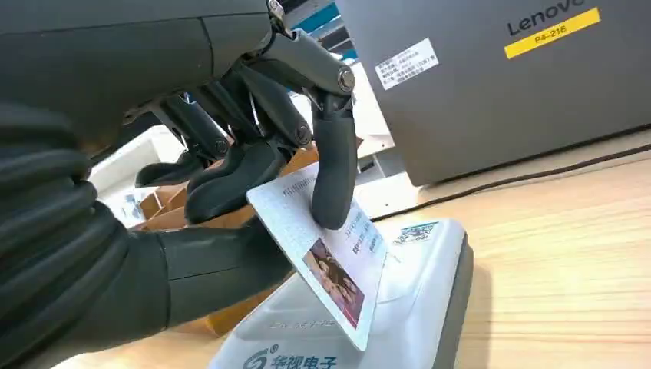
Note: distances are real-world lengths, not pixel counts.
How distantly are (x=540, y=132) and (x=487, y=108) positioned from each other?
6.0 centimetres

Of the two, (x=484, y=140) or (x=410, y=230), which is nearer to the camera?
(x=410, y=230)

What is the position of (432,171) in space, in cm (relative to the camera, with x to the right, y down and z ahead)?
(12.1, -2.4, 40.3)

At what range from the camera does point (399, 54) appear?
1.180 ft

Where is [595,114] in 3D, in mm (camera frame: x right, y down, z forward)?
(258, -75, 322)

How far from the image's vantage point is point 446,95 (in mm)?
362

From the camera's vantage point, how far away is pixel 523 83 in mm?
332

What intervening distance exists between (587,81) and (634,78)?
3.5 cm

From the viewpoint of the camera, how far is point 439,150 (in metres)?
0.390

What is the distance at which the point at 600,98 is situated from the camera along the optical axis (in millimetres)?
315

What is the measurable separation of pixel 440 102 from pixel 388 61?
7.4cm

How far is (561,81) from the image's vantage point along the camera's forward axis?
32.0 centimetres

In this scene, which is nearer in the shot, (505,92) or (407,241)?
(407,241)

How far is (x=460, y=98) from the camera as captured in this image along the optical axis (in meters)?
0.358

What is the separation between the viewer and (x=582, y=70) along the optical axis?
311 millimetres

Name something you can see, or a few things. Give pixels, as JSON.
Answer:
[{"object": "sensor", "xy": [399, 307]}, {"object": "card", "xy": [326, 250]}]

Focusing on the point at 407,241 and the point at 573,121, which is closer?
the point at 407,241

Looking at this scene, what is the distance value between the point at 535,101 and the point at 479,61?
70mm
